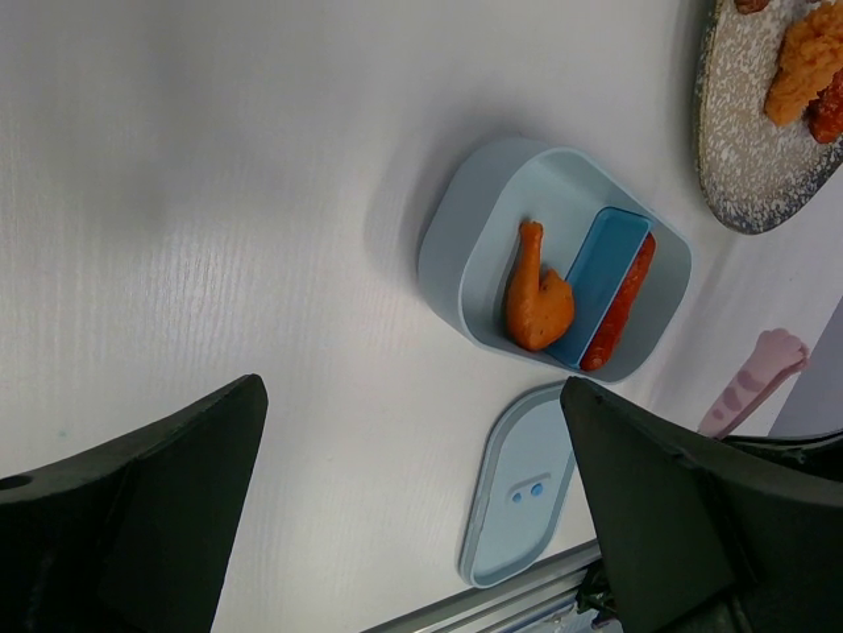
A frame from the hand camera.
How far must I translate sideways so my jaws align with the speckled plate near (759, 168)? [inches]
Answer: right 10.0
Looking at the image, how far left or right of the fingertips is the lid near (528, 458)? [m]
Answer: right 0.080
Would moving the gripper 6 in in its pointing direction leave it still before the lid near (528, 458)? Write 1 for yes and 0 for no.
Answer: 0
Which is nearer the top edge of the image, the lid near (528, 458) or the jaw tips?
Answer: the jaw tips
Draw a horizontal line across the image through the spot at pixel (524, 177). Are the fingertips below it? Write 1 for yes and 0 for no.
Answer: 1
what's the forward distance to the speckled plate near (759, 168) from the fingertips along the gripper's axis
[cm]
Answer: 25.6
